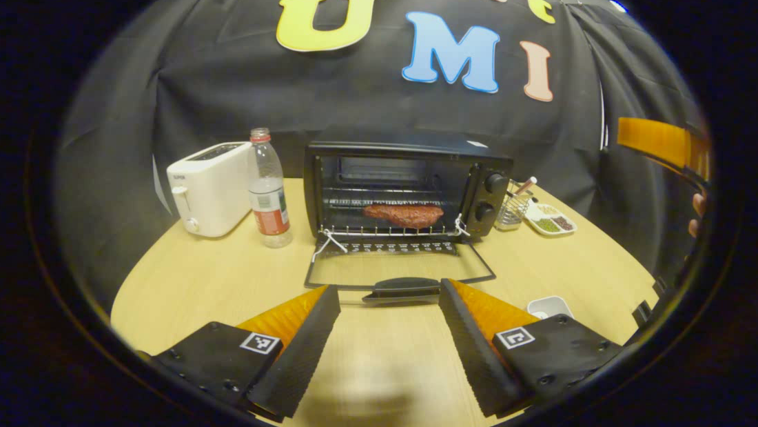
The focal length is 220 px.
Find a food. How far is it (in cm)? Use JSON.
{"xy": [410, 216], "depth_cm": 38.8}
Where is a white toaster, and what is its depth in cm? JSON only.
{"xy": [207, 176], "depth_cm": 31.2}
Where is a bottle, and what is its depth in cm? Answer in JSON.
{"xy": [266, 171], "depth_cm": 32.3}
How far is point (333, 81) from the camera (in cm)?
58.8
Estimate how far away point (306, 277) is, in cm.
32.0
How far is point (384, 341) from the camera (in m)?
0.214
